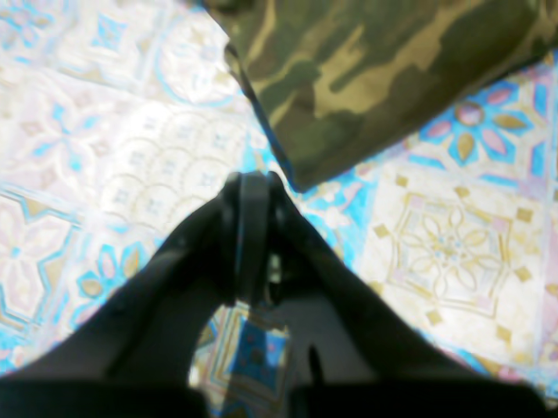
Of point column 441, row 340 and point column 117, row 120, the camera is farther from point column 117, row 120.
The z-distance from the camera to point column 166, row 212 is 20.6 cm.
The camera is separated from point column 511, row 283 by 19.3 cm.
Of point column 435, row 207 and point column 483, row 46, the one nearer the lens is point column 483, row 46.
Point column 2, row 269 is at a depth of 20.1 cm.
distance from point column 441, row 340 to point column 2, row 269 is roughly 28.5 cm
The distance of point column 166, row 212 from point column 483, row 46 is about 20.2 cm.
